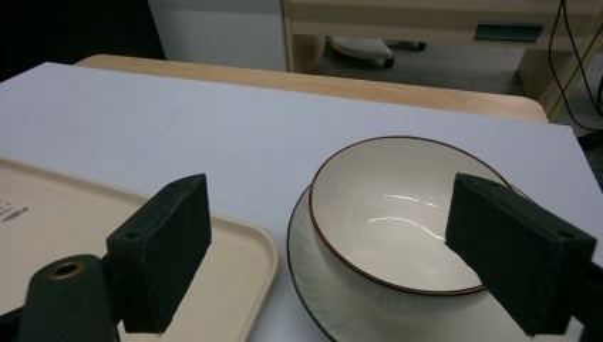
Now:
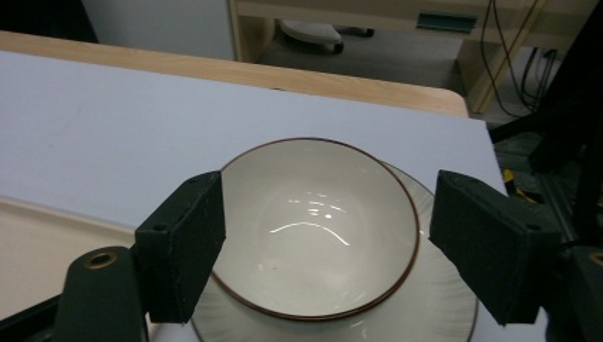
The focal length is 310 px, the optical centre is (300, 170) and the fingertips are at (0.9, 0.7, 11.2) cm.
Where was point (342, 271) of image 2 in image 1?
[438, 264]
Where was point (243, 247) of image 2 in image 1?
[337, 237]
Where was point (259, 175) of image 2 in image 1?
[355, 171]
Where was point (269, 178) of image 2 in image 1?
[364, 174]
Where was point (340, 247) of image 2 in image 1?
[434, 242]
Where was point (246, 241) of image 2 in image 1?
[340, 232]
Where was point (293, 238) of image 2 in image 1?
[386, 232]
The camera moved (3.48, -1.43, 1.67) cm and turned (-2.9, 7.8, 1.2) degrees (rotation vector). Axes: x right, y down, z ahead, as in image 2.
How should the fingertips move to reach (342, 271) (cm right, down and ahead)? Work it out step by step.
Same point in image 1: (438, 264)
Lens distortion: small
With the camera's turn undone = (438, 264) rotated by (2.9, -7.8, -1.2) degrees = (390, 241)
Parallax in x = 390 − 342 = 48 px
Pixels from centre = 390 − 300 = 90 px
Depth = (focal length × move right − pixels from centre × move ahead) ÷ parallax = (310 × 3.48 − 90 × 1.67) ÷ 48 = (1078.8 − 150.3) ÷ 48 = 928.5 ÷ 48 = 19.3 cm
Right of the camera = (x − centre x) × depth ÷ focal length = (342 − 300) × 19.3 ÷ 310 = 2.6 cm
Down from the camera = (y − centre y) × depth ÷ focal length = (271 − 170) × 19.3 ÷ 310 = 6.3 cm
Offset = (right, down, depth) − fingertips = (2.6, 6.3, 19.3) − (0.9, 0.7, 11.2) = (1.7, 5.6, 8.1) cm
Between the fingers? no
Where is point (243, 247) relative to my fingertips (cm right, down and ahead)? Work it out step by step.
Same point in image 1: (337, 237)
Lens distortion: small
With the camera's turn undone = (337, 237) rotated by (2.9, -7.8, -1.2) degrees = (296, 220)
Parallax in x = 296 − 243 = 53 px
Pixels from centre = 296 − 300 = -4 px
Depth = (focal length × move right − pixels from centre × move ahead) ÷ parallax = (310 × 3.48 − (-4) × 1.67) ÷ 53 = (1078.8 − (-6.68)) ÷ 53 = 1085.48 ÷ 53 = 20.5 cm
Right of the camera = (x − centre x) × depth ÷ focal length = (243 − 300) × 20.5 ÷ 310 = -3.8 cm
Down from the camera = (y − centre y) × depth ÷ focal length = (247 − 170) × 20.5 ÷ 310 = 5.1 cm
Offset = (right, down, depth) − fingertips = (-3.8, 5.1, 20.5) − (0.9, 0.7, 11.2) = (-4.7, 4.4, 9.3) cm
Between the fingers? no
